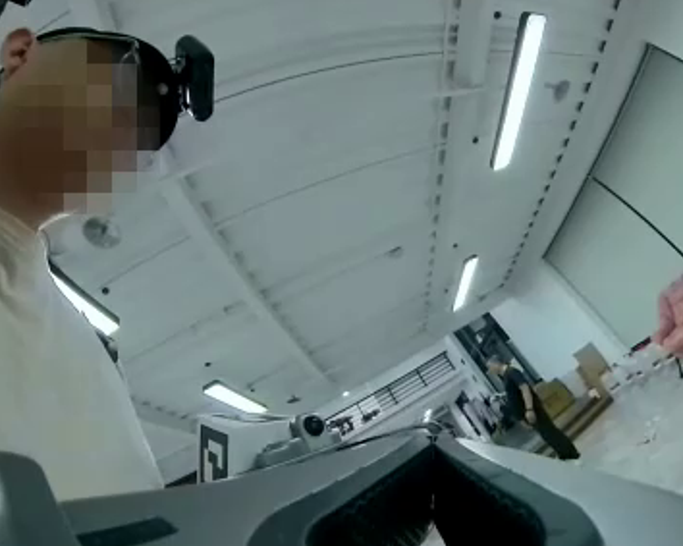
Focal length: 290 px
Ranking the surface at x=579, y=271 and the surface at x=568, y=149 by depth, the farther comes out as the surface at x=579, y=271.
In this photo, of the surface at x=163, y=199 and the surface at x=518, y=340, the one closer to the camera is the surface at x=163, y=199.
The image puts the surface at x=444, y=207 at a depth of 2.7 m.
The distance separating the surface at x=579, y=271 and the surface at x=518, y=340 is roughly 2.6 m.
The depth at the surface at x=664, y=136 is 1.7 m.
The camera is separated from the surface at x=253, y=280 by 2.6 m.
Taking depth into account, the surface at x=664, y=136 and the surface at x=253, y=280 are 4.3 m apart.
